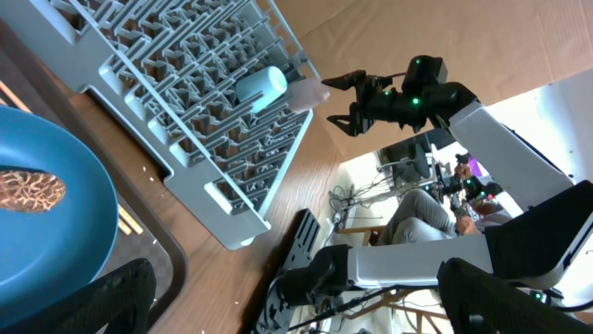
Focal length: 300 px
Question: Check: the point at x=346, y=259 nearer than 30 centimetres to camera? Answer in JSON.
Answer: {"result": false}

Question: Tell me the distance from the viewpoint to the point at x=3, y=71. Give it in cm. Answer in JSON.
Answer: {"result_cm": 32.2}

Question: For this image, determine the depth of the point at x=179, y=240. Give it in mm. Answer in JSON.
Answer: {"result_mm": 431}

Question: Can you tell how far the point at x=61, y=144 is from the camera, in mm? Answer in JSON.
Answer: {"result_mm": 312}

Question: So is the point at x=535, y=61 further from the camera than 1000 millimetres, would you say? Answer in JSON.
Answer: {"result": false}

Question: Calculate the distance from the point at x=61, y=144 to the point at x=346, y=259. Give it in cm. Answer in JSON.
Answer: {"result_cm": 39.9}

